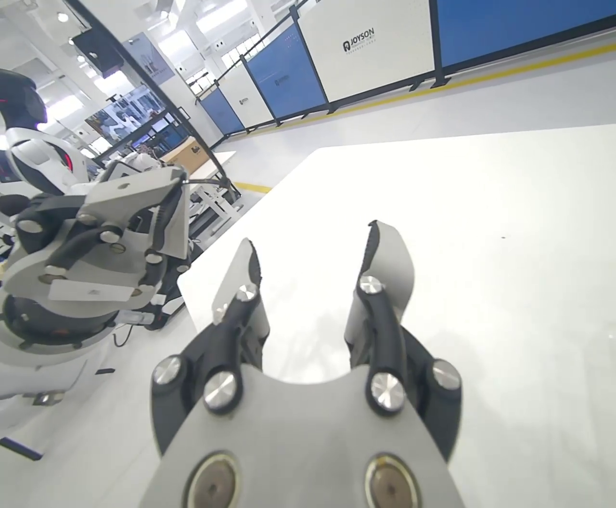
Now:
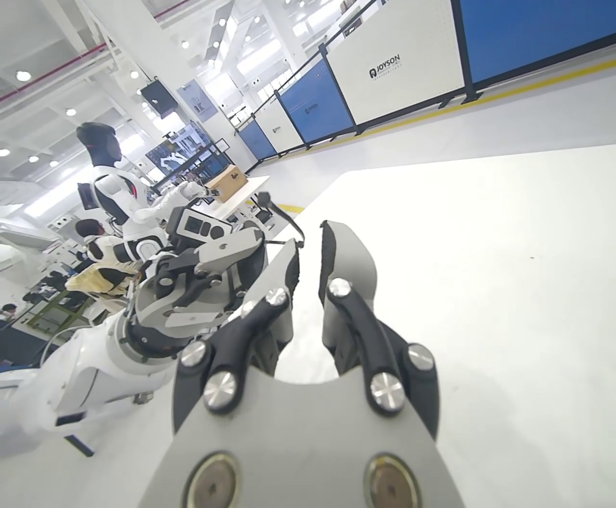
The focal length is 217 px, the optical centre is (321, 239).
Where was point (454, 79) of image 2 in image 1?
[425, 61]
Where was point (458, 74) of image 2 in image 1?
[429, 56]
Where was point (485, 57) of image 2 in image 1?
[457, 41]
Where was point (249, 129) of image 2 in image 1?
[212, 98]
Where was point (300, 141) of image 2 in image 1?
[270, 116]
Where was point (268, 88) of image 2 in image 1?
[233, 53]
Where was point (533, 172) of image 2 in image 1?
[501, 152]
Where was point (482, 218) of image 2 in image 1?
[453, 198]
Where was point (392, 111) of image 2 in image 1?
[366, 90]
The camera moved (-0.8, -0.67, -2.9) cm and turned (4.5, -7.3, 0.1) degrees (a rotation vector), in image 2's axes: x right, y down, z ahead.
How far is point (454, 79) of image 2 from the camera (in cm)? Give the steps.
Same point in image 1: (425, 61)
Lens distortion: small
Corrected for the turn = (425, 61) rotated by (-4.5, 7.3, -0.1) degrees = (453, 77)
Shift in y = 77 - 79 = -2 px, too small to triangulate
Estimated depth: about 209.9 cm
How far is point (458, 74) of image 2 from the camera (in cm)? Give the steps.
Same point in image 1: (429, 56)
Lens distortion: small
Corrected for the turn = (429, 56) rotated by (-4.5, 7.3, -0.1) degrees = (457, 71)
Shift in y = 71 - 74 = -3 px, too small to triangulate
Estimated depth: about 205.2 cm
